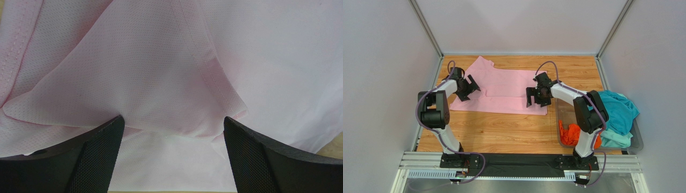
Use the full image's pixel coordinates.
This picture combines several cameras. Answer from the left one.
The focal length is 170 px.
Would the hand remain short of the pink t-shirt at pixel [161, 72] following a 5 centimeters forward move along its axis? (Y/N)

N.

